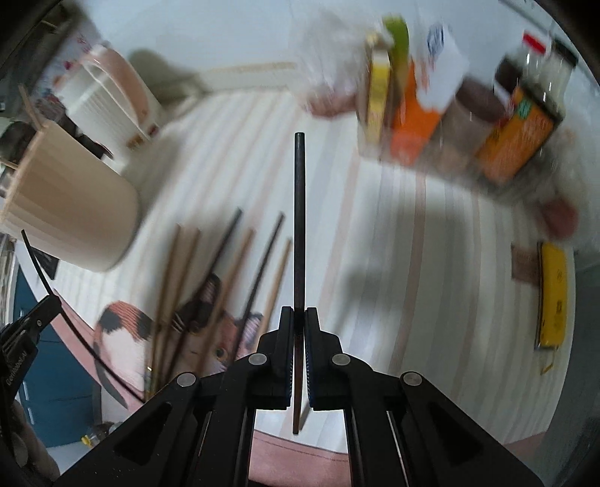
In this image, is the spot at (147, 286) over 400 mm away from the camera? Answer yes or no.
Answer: no
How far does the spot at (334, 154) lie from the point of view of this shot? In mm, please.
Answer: 301 mm
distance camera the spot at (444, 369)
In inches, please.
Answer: 8.1 in
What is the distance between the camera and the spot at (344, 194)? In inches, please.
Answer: 11.1 in
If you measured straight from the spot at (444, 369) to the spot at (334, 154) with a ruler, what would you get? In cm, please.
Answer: 31.7 cm
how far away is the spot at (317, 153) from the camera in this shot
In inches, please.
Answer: 12.0 in
